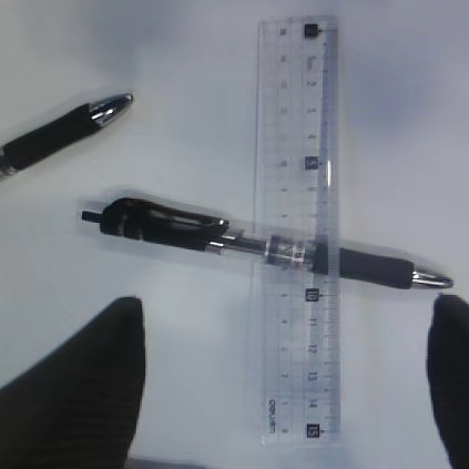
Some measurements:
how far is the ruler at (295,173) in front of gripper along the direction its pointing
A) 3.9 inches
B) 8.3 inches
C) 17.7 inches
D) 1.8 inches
A)
